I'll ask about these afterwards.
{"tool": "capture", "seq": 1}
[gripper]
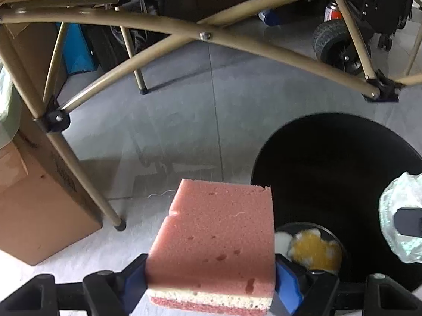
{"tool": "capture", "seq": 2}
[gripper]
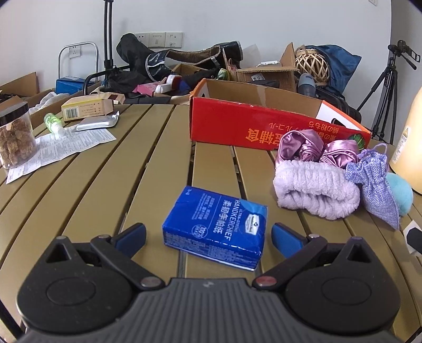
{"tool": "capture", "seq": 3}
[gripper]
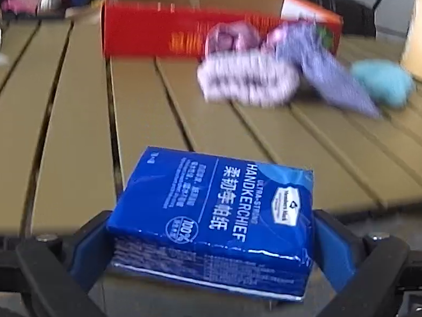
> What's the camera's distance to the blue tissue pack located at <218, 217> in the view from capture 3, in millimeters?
128 mm from the camera.
